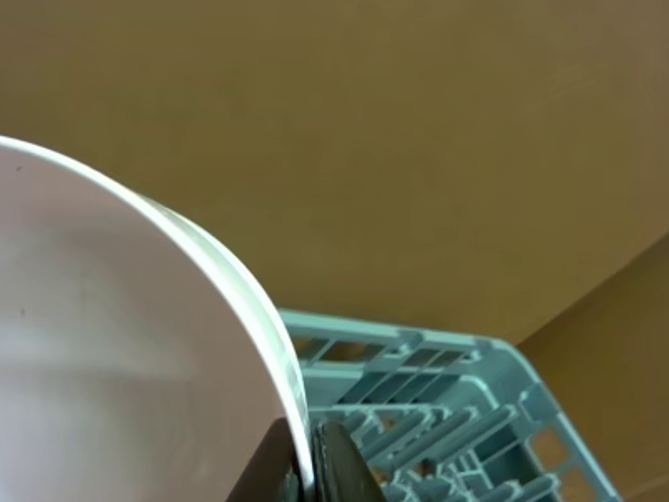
Is it the spot at [638, 173] or the spot at [87, 130] that's closer to the camera?
The spot at [87, 130] is nearer.
Is it the spot at [429, 439] or the spot at [195, 52] that's closer to the camera?
The spot at [195, 52] is nearer.
Is it the spot at [58, 414] or the spot at [384, 268] that's closer to the camera?
The spot at [58, 414] is nearer.
Measure the straight-line distance from the spot at [195, 52] to the spot at [638, 173].
It's about 35.8 cm.
depth from camera for the spot at [77, 80]
18.0 cm from the camera.
Can you measure the spot at [87, 130] to the spot at [429, 439]?
Straight line: 30.7 cm.
